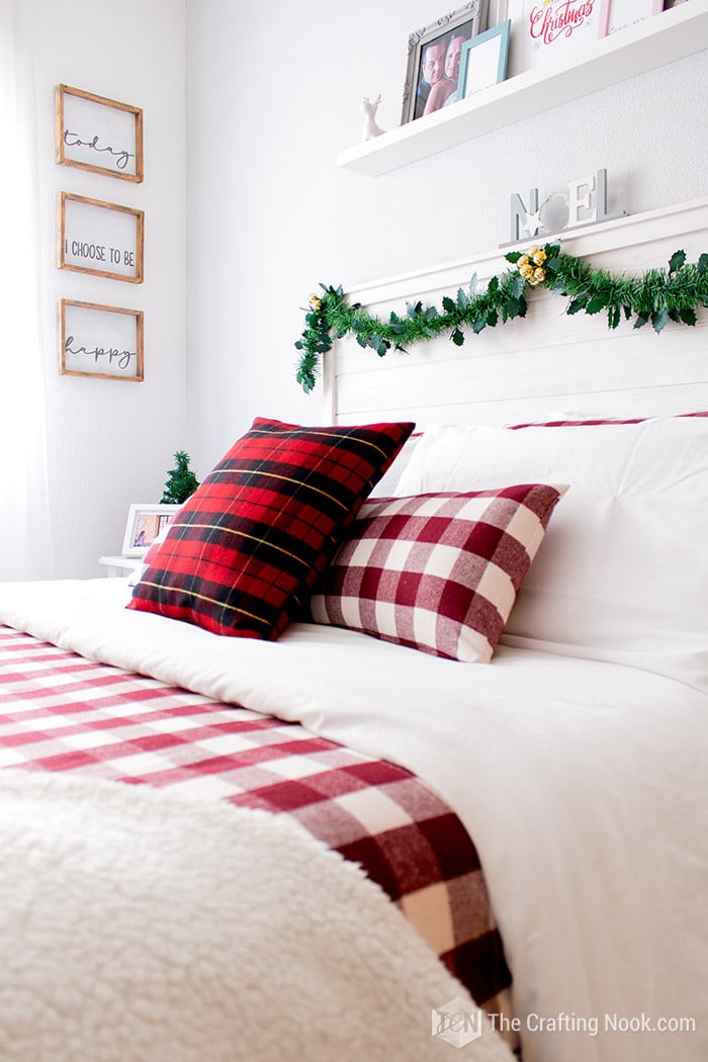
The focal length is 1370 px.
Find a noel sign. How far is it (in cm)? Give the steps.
Location: (560, 208)
Edges: (511, 224), (606, 194)
Span in pixels = √((606 - 511)² + (224 - 194)²) = 100 px
Actual span ≈ 22.2 cm
Depth = focal length · actual span / span in pixels = 1370 · 22.2 / 100 = 304.1 cm
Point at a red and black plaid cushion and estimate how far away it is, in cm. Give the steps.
Location: (264, 526)
Edges: (163, 615), (411, 424)
Span in pixels = √((411 - 163)² + (615 - 424)²) = 313 px
Actual span ≈ 58.1 cm
Depth = focal length · actual span / span in pixels = 1370 · 58.1 / 313 = 254.3 cm
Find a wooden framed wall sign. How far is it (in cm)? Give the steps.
Location: (99, 134)
Edges: (57, 99), (143, 170)
Span in pixels = √((143 - 57)² + (170 - 99)²) = 112 px
Actual span ≈ 33.3 cm
Depth = focal length · actual span / span in pixels = 1370 · 33.3 / 112 = 407.3 cm
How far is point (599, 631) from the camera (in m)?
2.325
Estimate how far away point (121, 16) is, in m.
4.158
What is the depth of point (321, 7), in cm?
375.2
